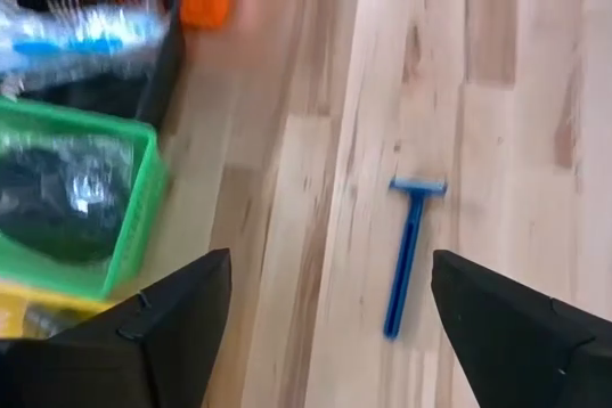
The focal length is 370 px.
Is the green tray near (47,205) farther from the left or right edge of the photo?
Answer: right
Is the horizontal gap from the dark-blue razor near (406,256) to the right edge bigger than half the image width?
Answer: no
